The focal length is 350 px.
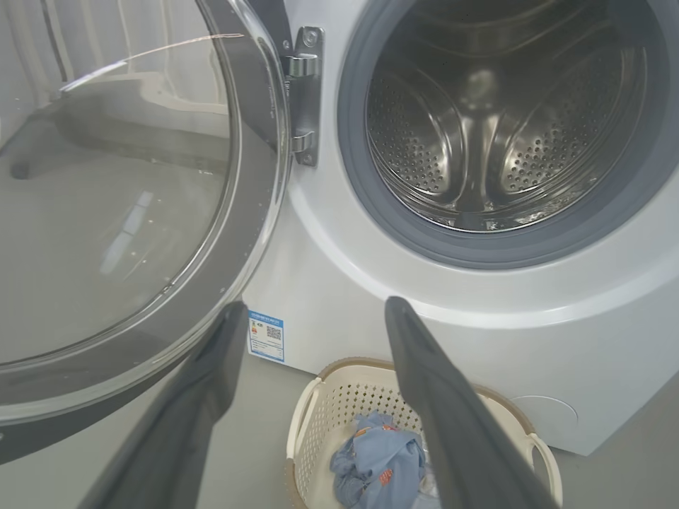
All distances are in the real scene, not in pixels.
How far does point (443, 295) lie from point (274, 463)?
0.331m

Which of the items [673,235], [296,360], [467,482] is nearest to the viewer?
[467,482]

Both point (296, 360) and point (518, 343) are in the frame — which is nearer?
point (518, 343)

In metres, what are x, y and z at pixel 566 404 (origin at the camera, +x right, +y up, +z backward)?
(0.306, -0.203, -0.480)

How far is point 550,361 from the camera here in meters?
0.446

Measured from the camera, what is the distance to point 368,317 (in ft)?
1.602

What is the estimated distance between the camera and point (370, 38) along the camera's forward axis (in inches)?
12.62

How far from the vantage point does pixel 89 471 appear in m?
0.443

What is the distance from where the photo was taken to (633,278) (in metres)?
0.372

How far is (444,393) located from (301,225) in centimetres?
37.3

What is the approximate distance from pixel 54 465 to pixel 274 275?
388 mm

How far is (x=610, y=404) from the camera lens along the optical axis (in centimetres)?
46.1

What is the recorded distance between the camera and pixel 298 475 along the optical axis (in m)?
0.389

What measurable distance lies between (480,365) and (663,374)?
203mm

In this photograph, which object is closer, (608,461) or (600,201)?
(600,201)

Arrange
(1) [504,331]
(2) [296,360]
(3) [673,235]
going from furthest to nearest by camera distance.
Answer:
(2) [296,360] → (1) [504,331] → (3) [673,235]

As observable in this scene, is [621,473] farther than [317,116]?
Yes

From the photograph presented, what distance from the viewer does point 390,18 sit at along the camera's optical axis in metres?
0.310

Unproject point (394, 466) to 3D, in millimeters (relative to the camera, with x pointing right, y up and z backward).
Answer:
(62, -243, -405)

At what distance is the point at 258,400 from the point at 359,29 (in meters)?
0.533

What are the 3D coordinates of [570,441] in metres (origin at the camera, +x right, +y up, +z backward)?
(0.337, -0.274, -0.519)

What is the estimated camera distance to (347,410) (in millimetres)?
528

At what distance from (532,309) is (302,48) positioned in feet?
1.275
